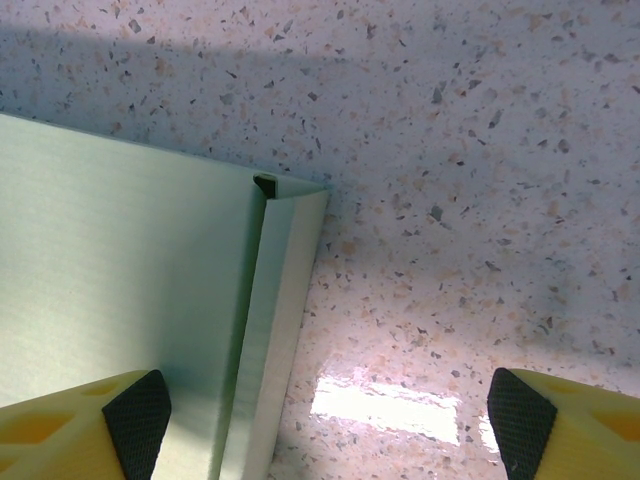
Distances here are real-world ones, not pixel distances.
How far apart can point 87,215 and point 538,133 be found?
0.386 feet

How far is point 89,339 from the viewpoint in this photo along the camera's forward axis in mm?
104

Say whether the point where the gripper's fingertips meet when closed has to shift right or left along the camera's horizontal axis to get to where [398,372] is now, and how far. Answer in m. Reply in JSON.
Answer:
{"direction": "right", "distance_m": 0.022}

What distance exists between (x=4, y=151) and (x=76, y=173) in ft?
0.081

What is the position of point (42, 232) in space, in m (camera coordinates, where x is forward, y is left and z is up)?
(0.105, 0.076, 0.003)

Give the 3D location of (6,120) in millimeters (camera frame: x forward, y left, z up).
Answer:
(104, 85, 33)

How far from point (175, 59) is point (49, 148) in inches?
1.84

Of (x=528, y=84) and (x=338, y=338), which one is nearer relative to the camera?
(x=528, y=84)

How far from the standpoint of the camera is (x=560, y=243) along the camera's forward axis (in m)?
0.102

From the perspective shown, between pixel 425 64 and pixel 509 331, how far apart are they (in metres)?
0.076

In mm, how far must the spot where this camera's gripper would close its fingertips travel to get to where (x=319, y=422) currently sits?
43

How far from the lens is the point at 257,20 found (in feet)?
0.374

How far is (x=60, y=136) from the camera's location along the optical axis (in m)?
0.100

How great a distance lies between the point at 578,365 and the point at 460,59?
8.8 cm

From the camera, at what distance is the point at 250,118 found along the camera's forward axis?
11.9 centimetres

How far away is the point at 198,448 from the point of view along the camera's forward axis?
0.097 metres

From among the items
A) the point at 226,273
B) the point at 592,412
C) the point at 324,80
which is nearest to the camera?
the point at 592,412

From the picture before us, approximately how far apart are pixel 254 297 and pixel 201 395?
29 millimetres

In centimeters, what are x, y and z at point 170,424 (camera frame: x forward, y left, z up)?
(9.8, 3.8, -4.6)

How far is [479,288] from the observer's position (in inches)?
4.29

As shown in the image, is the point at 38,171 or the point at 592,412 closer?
the point at 592,412

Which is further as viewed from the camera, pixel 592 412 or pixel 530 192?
pixel 530 192

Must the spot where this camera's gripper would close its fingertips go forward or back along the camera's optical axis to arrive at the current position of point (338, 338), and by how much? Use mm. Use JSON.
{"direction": "forward", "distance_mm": 29}

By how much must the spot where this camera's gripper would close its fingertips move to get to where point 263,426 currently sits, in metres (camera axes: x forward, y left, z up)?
(0.013, 0.017, -0.015)

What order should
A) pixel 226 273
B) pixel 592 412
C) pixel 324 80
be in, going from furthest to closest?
1. pixel 324 80
2. pixel 226 273
3. pixel 592 412

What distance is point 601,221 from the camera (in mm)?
98

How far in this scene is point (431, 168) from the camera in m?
0.107
